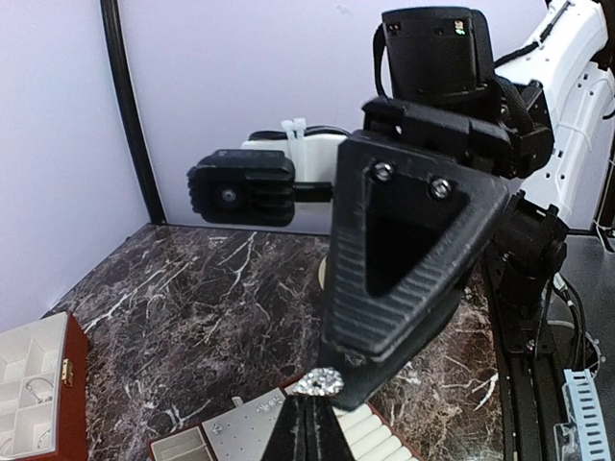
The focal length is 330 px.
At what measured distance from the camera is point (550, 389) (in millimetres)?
261

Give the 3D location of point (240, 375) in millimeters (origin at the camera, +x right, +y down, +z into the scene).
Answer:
(-68, 166, 355)

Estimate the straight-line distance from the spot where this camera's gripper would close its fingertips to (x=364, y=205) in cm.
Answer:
6.6

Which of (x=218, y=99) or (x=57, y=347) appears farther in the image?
(x=218, y=99)

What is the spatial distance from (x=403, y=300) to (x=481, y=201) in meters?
0.045

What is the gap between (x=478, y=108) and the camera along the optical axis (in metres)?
0.164

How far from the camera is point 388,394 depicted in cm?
30.9

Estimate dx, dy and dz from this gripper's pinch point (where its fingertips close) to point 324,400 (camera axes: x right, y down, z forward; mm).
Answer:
(5, -7, -8)

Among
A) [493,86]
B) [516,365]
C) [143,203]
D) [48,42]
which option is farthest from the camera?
[143,203]

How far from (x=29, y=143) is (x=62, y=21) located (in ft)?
0.865

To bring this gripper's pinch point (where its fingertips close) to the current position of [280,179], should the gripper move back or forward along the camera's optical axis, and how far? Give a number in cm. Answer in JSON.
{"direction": "forward", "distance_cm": 5.6}

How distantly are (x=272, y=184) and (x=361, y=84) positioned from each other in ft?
1.451

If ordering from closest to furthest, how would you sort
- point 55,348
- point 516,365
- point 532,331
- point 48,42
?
point 516,365 → point 532,331 → point 55,348 → point 48,42

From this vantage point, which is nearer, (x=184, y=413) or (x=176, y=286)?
(x=184, y=413)

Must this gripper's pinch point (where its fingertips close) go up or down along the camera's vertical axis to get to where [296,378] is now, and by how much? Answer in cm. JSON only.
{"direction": "down", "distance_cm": 10.1}

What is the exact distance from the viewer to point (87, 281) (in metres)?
0.547

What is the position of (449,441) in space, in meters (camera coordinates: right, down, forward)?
(0.143, 0.200, 0.249)

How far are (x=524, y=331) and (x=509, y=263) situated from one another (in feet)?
0.291

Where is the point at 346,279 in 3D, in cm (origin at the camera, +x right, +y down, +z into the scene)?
(1.2, 1.3, 8.6)

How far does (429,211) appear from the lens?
10.7cm

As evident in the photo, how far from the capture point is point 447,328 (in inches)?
14.70

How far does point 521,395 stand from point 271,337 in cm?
30.7

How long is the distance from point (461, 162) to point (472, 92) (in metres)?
0.071

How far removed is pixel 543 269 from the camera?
30.5 cm

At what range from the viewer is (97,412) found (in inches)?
11.99

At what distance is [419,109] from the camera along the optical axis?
0.402 ft

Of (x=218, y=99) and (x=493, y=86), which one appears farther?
(x=218, y=99)
